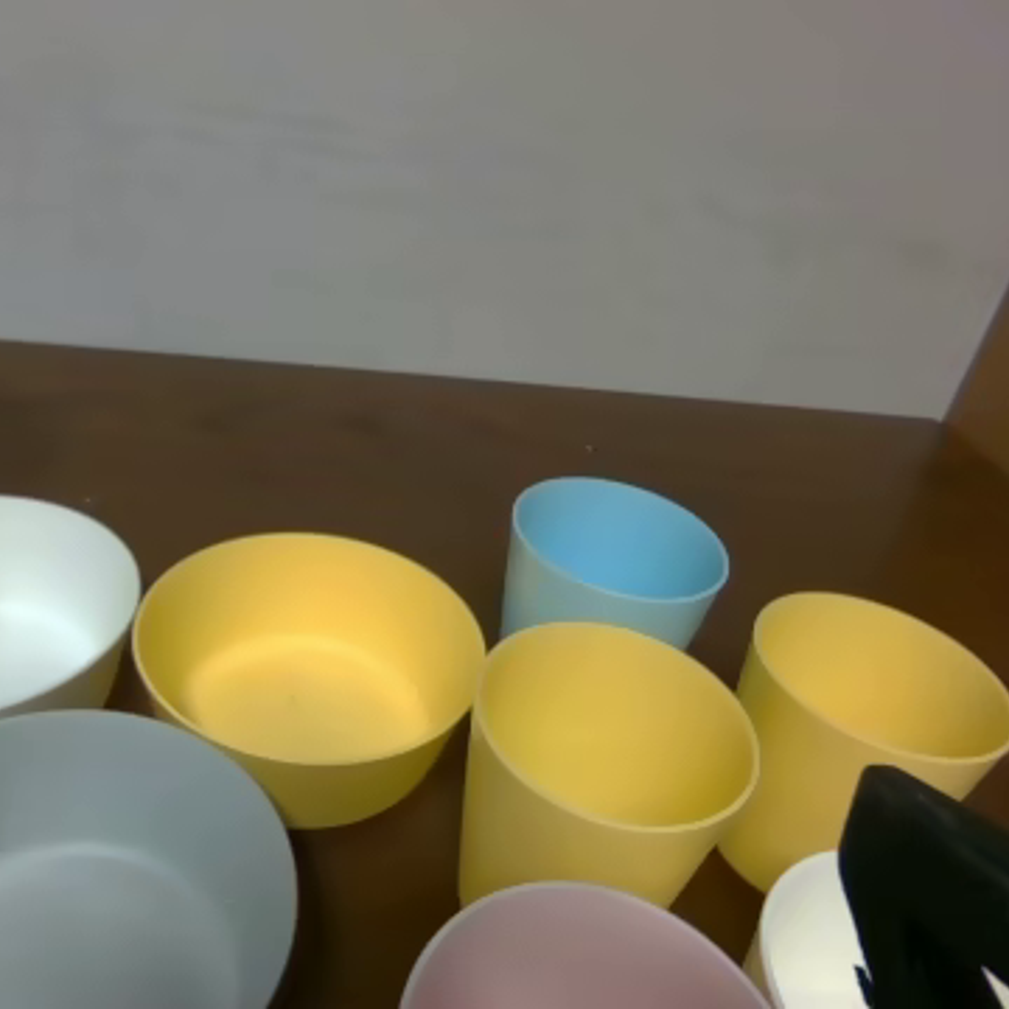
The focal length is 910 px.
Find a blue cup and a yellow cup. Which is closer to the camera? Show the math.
Blue cup: at (618, 559), depth: about 35.2 cm
Yellow cup: at (612, 766), depth: about 28.4 cm
Depths: 28.4 < 35.2
Closer to the camera: yellow cup
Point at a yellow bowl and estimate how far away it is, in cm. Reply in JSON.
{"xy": [306, 643], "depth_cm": 36.6}
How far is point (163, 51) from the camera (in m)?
0.501
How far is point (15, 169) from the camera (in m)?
0.526
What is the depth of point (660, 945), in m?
0.189
